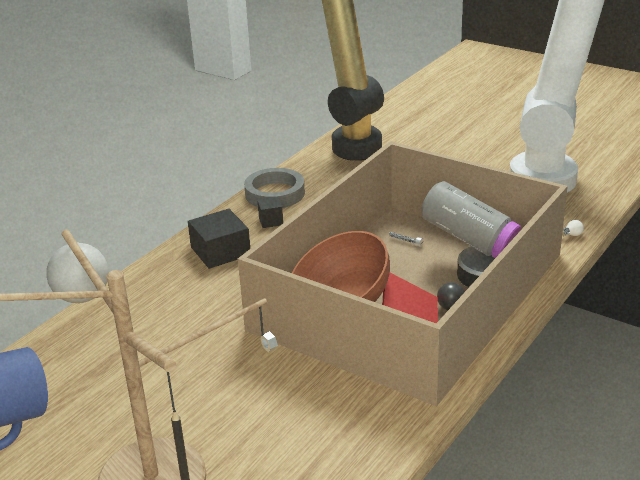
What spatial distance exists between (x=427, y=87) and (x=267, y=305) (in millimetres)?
899

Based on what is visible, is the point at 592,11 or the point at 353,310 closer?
the point at 353,310

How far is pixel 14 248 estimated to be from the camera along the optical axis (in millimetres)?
2780

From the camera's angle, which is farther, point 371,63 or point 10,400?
point 371,63

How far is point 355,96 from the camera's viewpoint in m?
1.703

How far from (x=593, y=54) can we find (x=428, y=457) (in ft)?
4.138

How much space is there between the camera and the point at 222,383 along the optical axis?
1253 millimetres

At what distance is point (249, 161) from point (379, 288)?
6.461 ft

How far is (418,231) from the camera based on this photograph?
154.5 centimetres

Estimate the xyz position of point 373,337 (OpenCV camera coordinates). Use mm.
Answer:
(67, 122, 1206)

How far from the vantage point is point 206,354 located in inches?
51.38

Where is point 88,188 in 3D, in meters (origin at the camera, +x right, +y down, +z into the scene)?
(-0.735, -0.163, 3.070)

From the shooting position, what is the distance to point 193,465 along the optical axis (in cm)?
111.1

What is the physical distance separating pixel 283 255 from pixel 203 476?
370mm

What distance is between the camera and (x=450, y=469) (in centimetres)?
198.3

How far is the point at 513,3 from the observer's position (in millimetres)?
2153

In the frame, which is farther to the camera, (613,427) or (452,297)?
(613,427)
